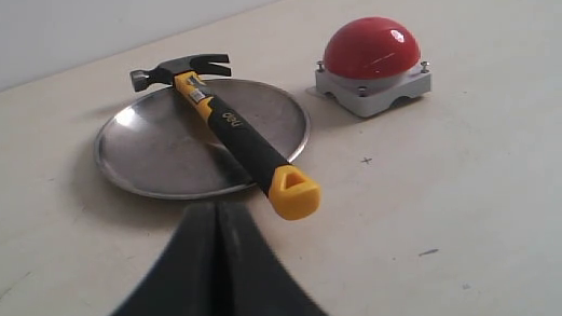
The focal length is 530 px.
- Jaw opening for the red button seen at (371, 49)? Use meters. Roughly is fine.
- 0.09 m
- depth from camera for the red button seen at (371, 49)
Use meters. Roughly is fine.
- 0.51 m
